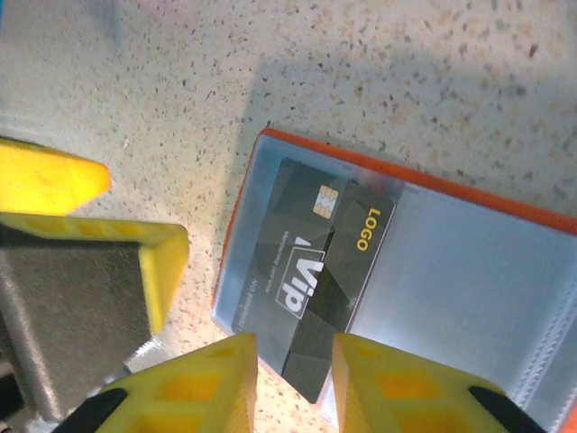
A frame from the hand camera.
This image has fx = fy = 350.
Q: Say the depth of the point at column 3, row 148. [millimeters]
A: 168
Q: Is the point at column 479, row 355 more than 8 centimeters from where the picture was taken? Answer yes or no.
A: Yes
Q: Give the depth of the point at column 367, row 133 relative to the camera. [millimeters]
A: 138
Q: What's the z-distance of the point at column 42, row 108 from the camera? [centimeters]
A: 34
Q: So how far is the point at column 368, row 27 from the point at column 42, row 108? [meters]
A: 0.34
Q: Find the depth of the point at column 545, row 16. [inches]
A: 4
